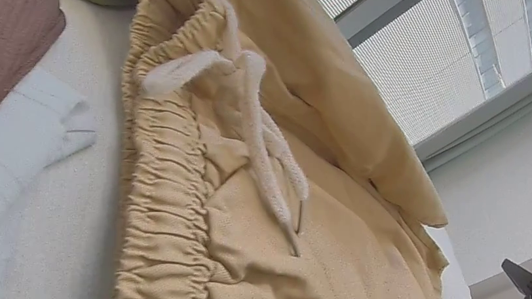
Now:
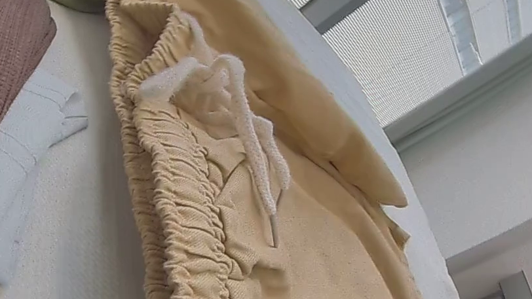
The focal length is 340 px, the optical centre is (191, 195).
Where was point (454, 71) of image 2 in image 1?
[476, 94]
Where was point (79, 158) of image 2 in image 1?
[82, 185]
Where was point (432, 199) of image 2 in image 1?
[451, 226]
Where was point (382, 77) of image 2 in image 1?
[403, 100]
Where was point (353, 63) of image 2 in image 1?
[376, 82]
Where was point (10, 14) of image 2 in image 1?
[6, 1]
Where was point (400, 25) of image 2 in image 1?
[423, 47]
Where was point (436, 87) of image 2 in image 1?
[457, 110]
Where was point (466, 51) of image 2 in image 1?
[488, 73]
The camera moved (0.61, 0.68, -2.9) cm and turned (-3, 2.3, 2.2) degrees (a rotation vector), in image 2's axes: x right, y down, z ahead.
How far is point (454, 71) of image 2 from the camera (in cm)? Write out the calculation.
Same point in image 1: (476, 94)
Lens distortion: too large to triangulate
Depth ≈ 161.0 cm
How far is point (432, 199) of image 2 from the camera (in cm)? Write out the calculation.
Same point in image 1: (451, 226)
Lens distortion: too large to triangulate
Depth ≈ 176.6 cm
